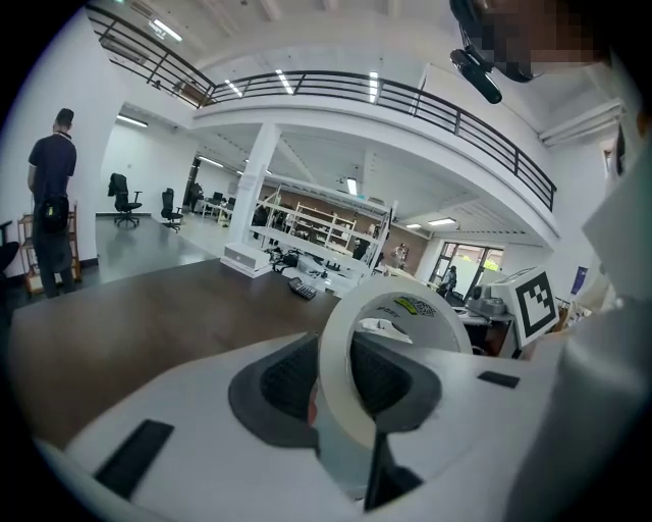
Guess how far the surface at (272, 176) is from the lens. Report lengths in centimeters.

211.4 cm.

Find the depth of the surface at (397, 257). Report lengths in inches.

200.6 in.

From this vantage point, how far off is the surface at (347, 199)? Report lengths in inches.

80.0 in.

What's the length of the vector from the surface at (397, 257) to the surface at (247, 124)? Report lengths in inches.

214.9 in.

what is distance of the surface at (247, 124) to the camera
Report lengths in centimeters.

197.5 cm.

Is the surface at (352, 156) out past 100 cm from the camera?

Yep.

